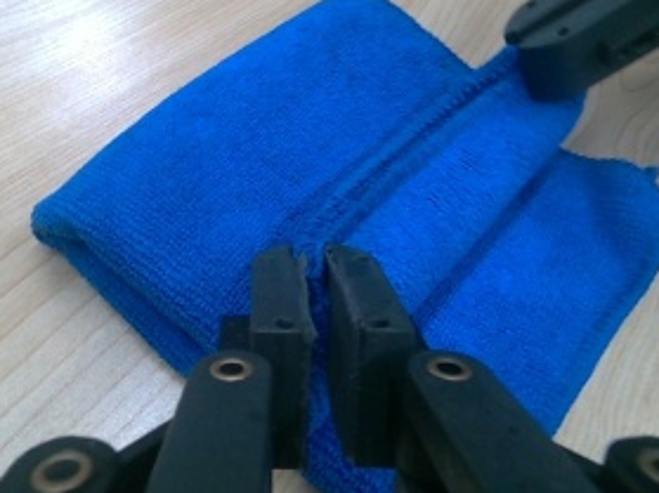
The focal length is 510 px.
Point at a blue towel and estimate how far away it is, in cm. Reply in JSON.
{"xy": [343, 137], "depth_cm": 16.3}
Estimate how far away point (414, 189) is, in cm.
13.6
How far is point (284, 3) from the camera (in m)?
0.238
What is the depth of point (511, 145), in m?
0.157
